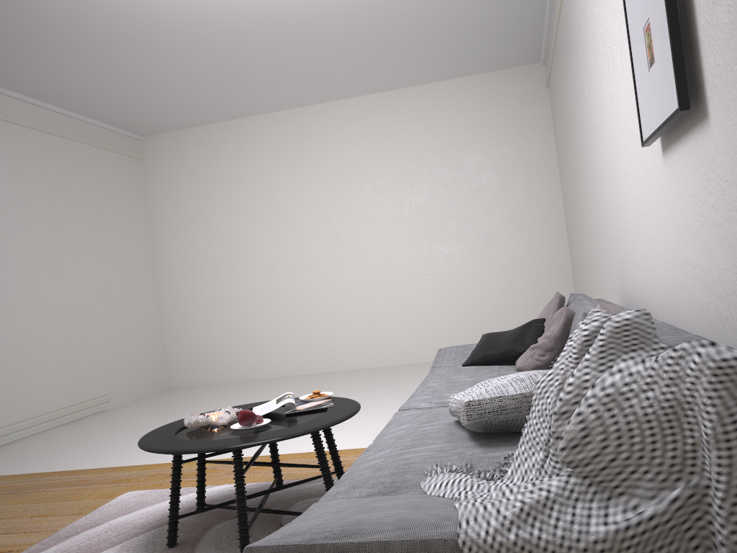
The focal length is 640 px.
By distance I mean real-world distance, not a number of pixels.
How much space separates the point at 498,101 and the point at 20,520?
19.7 feet

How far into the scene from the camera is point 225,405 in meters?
6.17

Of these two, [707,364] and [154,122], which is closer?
[707,364]

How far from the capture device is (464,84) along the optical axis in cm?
732

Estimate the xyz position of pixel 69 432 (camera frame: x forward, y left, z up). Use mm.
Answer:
(5733, 2917, -1395)

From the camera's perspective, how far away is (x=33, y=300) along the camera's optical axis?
19.7 ft

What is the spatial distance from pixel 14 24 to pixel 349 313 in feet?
14.3

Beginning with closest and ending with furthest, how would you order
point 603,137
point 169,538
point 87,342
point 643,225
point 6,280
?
point 169,538 < point 643,225 < point 603,137 < point 6,280 < point 87,342

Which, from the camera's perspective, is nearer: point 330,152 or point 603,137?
point 603,137

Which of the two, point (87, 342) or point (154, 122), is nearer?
point (87, 342)

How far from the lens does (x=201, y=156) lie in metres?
7.96

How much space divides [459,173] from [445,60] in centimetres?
127

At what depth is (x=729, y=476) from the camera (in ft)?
3.25

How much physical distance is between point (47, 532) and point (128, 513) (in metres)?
0.36

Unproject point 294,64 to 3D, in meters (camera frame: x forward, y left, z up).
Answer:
(6.25, 0.97, 2.08)

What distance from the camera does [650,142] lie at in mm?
2304

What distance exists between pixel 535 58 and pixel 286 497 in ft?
18.5

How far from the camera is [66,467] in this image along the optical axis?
434cm

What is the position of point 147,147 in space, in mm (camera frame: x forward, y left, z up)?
(8098, 3126, 1650)

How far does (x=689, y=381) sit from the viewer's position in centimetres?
110

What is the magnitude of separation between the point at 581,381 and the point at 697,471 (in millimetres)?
290

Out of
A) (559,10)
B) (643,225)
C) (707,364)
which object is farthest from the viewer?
(559,10)

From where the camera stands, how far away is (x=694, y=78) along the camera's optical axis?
189 centimetres
